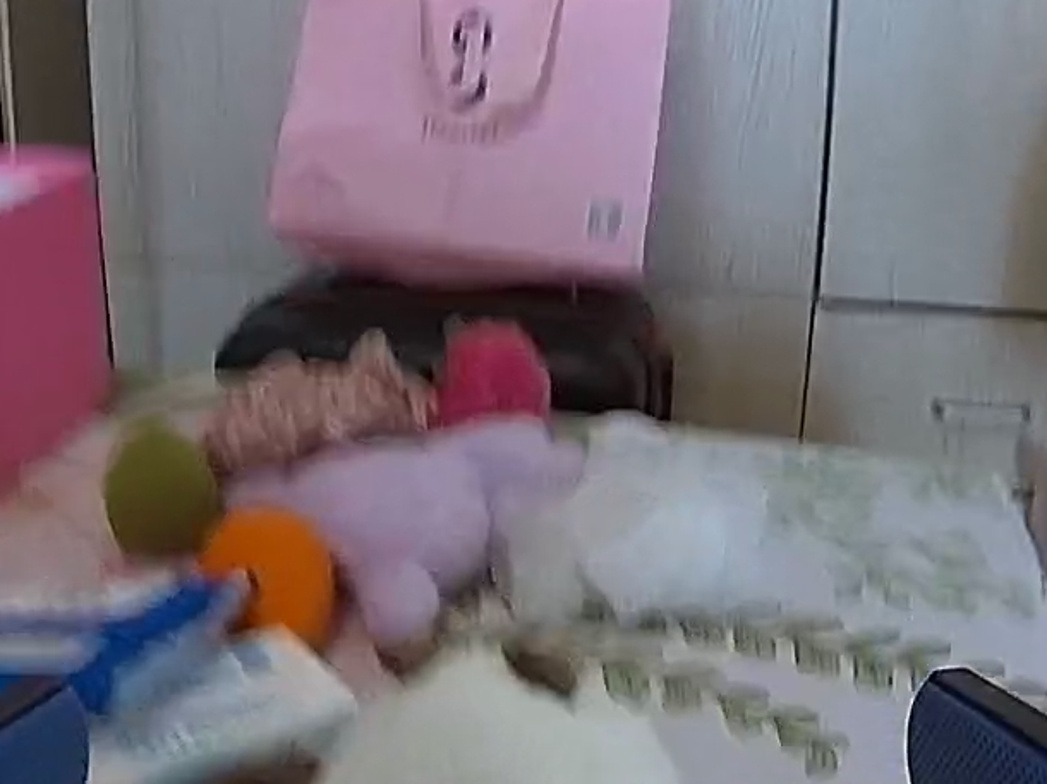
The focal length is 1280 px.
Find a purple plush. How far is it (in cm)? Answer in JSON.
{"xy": [411, 510], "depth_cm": 40.4}
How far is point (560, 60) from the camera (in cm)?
101.1
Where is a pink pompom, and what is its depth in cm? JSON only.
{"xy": [496, 378], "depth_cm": 47.3}
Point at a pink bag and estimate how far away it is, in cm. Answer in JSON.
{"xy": [478, 107], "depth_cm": 102.3}
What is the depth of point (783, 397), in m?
1.206
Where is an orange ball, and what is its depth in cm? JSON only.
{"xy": [287, 572], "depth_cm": 37.6}
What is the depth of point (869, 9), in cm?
105.4
